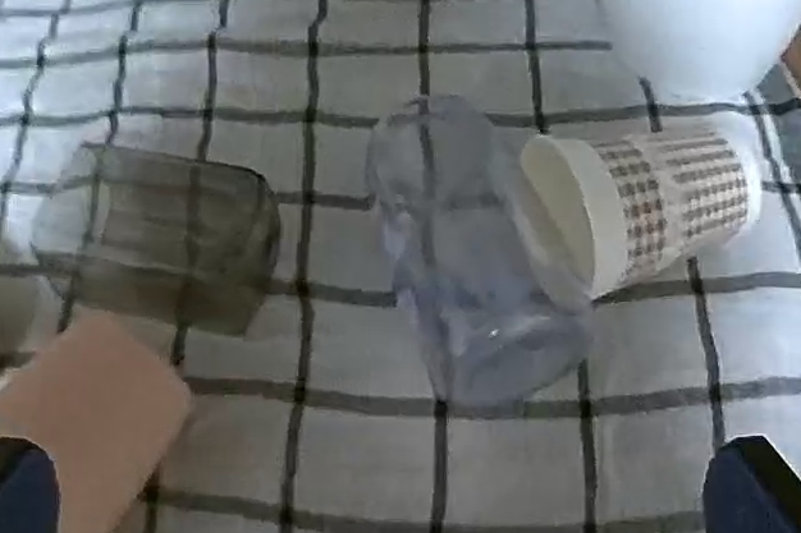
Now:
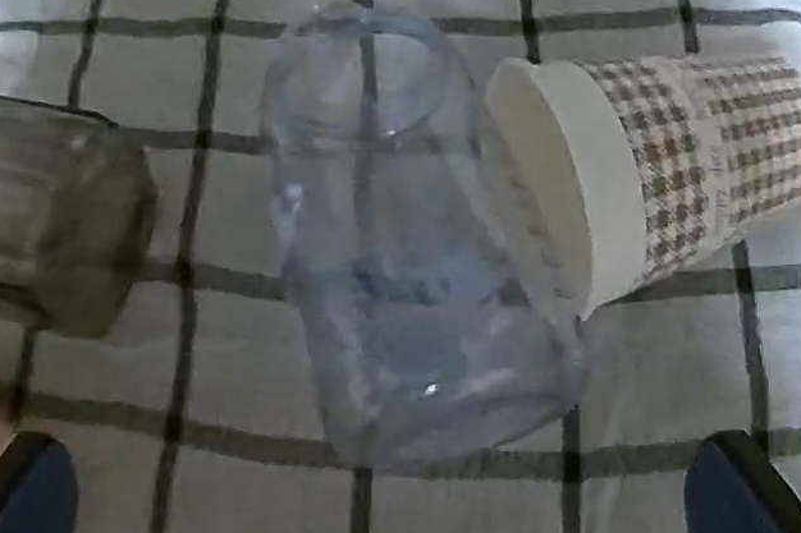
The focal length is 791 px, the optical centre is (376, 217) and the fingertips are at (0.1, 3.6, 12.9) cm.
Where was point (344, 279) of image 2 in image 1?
[428, 289]
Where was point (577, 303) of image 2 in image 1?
[586, 288]
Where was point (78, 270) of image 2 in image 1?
[237, 278]
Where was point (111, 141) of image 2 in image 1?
[255, 192]
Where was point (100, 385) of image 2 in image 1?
[239, 368]
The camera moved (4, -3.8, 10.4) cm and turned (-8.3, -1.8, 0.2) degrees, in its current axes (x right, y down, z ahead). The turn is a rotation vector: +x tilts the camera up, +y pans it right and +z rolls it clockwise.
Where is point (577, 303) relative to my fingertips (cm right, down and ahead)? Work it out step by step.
In image 1: (586, 288)
Lens distortion: small
With the camera's turn undone = (586, 288) rotated by (8.3, 1.8, -0.2) degrees = (612, 173)
Shift in y = 173 - 303 = -130 px
Pixels from centre = 173 - 217 = -44 px
Depth = (focal length * move down - pixels from centre * move ahead) / shift = (791 * (-3.8) - (-44) * 10.4) / (-130) = (-3005.8 - (-457.6)) / (-130) = -2548.2 / (-130) = 19.6 cm
Right of the camera = (x - centre x) * depth / focal length = (577 - 376) * 19.6 / 791 = 5.0 cm
Down from the camera = (y - centre y) * depth / focal length = (303 - 217) * 19.6 / 791 = 2.1 cm
From the fingertips = (right, down, depth) - fingertips = (5.0, 2.1, 19.6) - (0.1, 3.6, 12.9) = (4.9, -1.5, 6.7) cm
If I closed now, would that point be between the fingertips? no
